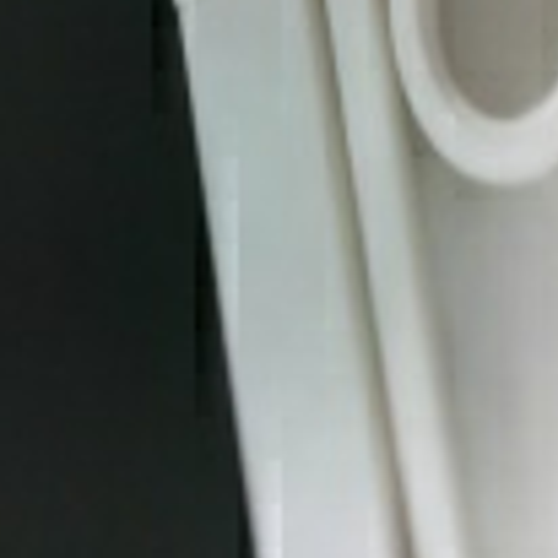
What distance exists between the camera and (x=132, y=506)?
0.563ft

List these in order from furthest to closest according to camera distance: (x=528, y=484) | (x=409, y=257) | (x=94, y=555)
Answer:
(x=94, y=555) > (x=528, y=484) > (x=409, y=257)

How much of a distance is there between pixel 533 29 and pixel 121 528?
0.311ft

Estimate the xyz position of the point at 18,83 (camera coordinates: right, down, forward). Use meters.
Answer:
(-0.054, -0.023, 0.174)

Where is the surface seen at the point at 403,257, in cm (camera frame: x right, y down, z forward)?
(1.9, -0.2, 12.9)

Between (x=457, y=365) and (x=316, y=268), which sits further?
(x=457, y=365)

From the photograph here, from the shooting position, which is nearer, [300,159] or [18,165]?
[300,159]

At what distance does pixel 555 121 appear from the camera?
0.132 meters

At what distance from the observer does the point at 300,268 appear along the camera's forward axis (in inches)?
5.18

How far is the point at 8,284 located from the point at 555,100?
4.30 inches

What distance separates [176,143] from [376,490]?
59mm

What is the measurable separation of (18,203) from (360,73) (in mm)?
81

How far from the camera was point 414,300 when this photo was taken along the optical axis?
5.08 inches

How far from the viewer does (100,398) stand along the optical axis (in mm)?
172

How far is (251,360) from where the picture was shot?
0.134 m

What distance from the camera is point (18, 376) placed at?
17.7 centimetres

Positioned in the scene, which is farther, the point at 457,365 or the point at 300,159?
the point at 457,365

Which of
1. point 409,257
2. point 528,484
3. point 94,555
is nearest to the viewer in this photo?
point 409,257

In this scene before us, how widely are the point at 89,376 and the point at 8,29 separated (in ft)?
0.144

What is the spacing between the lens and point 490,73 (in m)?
0.148

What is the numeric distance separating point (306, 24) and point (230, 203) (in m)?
0.020

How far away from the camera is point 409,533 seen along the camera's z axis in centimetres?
13.0

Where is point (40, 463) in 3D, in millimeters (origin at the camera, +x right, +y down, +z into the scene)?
(-49, 21, 176)
